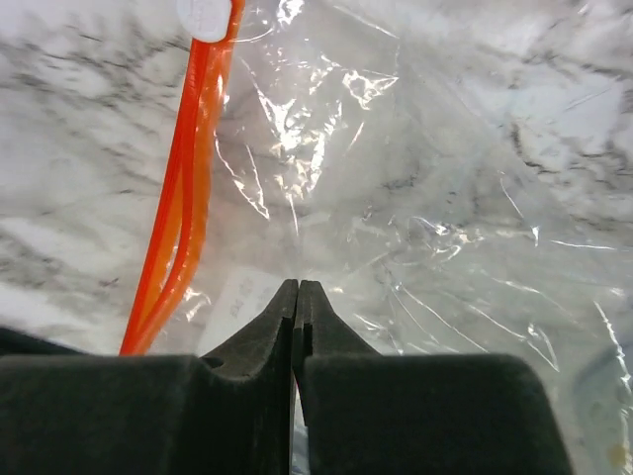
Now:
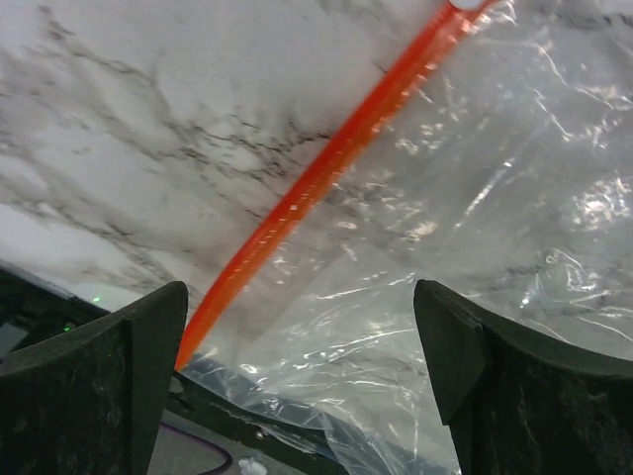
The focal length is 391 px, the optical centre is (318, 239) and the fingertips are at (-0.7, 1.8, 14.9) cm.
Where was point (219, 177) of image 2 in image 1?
[67, 109]
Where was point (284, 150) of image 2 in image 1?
[133, 67]
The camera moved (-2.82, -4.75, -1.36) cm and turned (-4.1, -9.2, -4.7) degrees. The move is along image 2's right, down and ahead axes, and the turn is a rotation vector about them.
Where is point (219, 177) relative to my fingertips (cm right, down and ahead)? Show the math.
In image 1: (67, 109)
Lens distortion: small
With the camera's turn undone = (67, 109) rotated by (4.1, 9.2, 4.7) degrees = (154, 73)
Parallax in y = 73 - 177 = -104 px
Pixels from centre = 73 - 239 = -166 px
Depth = (focal length * move down - pixels from centre * move ahead) / parallax = (391 * (-4.75) - (-166) * (-1.36)) / (-104) = (-1857.25 - 225.76) / (-104) = -2083.01 / (-104) = 20.0 cm
Right of the camera = (x - centre x) * depth / focal length = (219 - 318) * 20.0 / 391 = -5.1 cm
Down from the camera = (y - centre y) * depth / focal length = (177 - 239) * 20.0 / 391 = -3.2 cm
From the fingertips = (right, down, depth) - fingertips = (-5.1, -3.2, 20.0) - (-0.7, 1.8, 14.9) = (-4.4, -5.0, 5.1) cm
Would closing now pinch that exact spot? no
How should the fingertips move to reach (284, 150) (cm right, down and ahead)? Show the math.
In image 1: (133, 67)
Lens distortion: small
With the camera's turn undone = (133, 67) rotated by (4.1, 9.2, 4.7) degrees = (215, 32)
Parallax in y = 32 - 150 = -118 px
Pixels from centre = 32 - 239 = -207 px
Depth = (focal length * move down - pixels from centre * move ahead) / parallax = (391 * (-4.75) - (-207) * (-1.36)) / (-118) = (-1857.25 - 281.52) / (-118) = -2138.77 / (-118) = 18.1 cm
Right of the camera = (x - centre x) * depth / focal length = (284 - 318) * 18.1 / 391 = -1.6 cm
Down from the camera = (y - centre y) * depth / focal length = (150 - 239) * 18.1 / 391 = -4.1 cm
From the fingertips = (right, down, depth) - fingertips = (-1.6, -4.1, 18.1) - (-0.7, 1.8, 14.9) = (-0.9, -5.9, 3.2) cm
Would closing now pinch that exact spot? no
